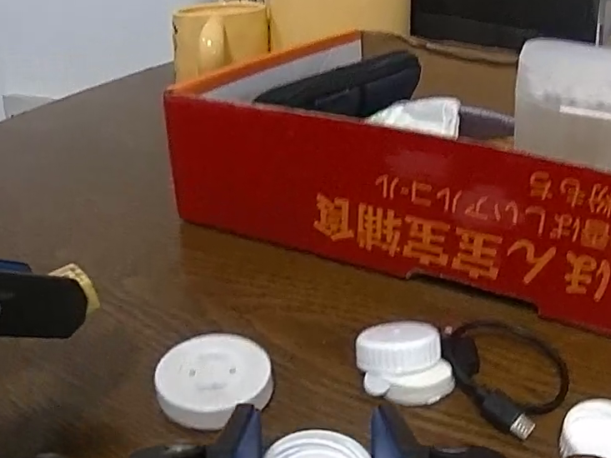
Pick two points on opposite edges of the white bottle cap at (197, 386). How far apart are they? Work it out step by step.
Actual span ≈ 4.1 cm
Edges: (159, 405), (266, 354)
Span in the image = √((266 − 159)² + (405 − 354)²) = 119 px
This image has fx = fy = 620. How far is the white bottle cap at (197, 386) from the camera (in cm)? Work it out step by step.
Depth = focal length × actual span ÷ span in the image = 620 × 4.1 ÷ 119 = 21.4 cm
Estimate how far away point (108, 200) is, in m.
0.355
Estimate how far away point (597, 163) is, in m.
0.223
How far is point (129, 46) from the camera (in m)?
1.011
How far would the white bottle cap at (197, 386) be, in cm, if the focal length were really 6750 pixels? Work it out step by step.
Depth = focal length × actual span ÷ span in the image = 6750 × 4.1 ÷ 119 = 232.6 cm
